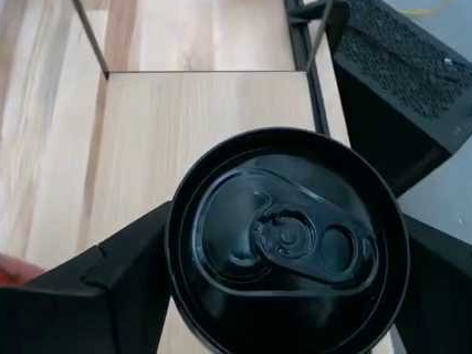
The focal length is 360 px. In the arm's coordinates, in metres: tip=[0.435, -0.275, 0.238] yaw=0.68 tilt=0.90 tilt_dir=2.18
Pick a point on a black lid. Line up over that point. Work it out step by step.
Black lid: at (282, 237)
Where the gripper would land: (275, 217)
Gap right in the picture ≈ -0.005 m
Gap up in the picture ≈ -0.017 m
Picture right, in the arm's axes = (cos(yaw), sin(yaw)) = (cos(0.68), sin(0.68)) = (0.778, 0.629)
Picture up, in the arm's axes = (-sin(yaw), cos(yaw)) = (-0.629, 0.778)
Move = gap right · picture right + gap up · picture up = -0.005 · (0.778, 0.629) + (-0.017) · (-0.629, 0.778) = (0.007, -0.016) m
Goal = tip + move = (0.435, -0.275) + (0.007, -0.016) = (0.442, -0.291) m
Length of the move = √(0.007² + (-0.016)²) = 0.017 m
Already lined up (within 0.02 m)? 0.017 < 0.02, so yes
